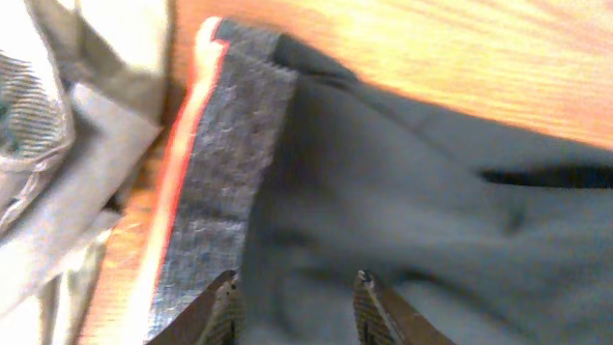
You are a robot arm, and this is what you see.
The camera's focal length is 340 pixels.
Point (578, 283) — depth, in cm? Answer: Its depth is about 24.9cm.
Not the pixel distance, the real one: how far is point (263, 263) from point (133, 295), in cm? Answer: Roughly 7.3cm.
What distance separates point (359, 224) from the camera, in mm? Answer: Estimated at 220mm.
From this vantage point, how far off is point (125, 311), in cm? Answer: Its depth is about 18.0cm.
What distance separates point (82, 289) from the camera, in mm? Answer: Somewhere near 166mm.
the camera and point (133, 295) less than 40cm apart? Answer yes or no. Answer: yes
